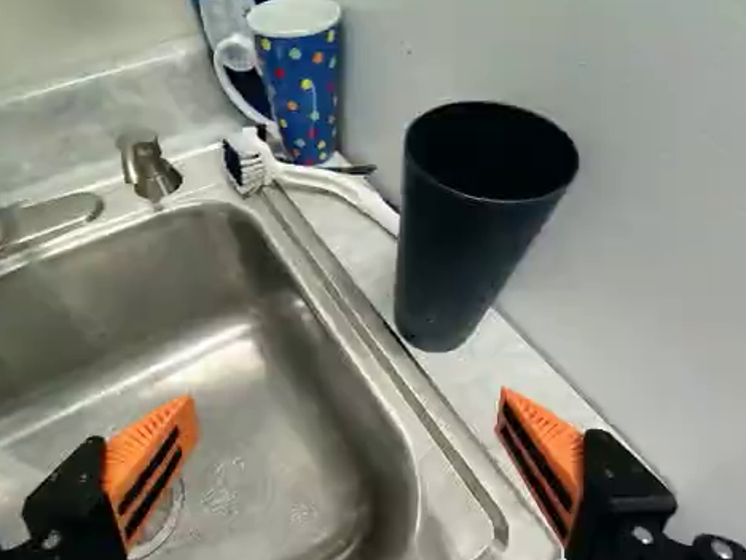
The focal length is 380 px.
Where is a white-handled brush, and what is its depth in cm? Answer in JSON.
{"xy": [252, 165], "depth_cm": 40.1}
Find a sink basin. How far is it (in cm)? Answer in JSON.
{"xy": [337, 528], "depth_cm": 42.2}
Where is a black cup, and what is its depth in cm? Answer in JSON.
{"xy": [490, 168], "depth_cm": 24.4}
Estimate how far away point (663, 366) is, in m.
0.231
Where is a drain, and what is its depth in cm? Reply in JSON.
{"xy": [160, 524], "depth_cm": 44.8}
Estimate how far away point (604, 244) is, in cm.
23.2
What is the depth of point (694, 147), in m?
0.173
